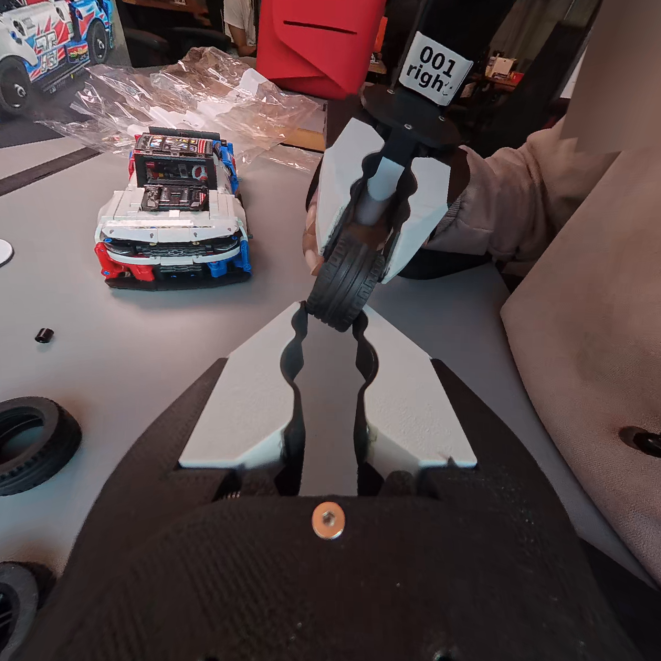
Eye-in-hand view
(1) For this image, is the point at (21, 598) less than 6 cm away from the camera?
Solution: no
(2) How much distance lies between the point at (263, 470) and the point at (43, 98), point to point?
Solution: About 62.8 cm apart.
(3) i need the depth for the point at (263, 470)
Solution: Looks like 6.7 cm.
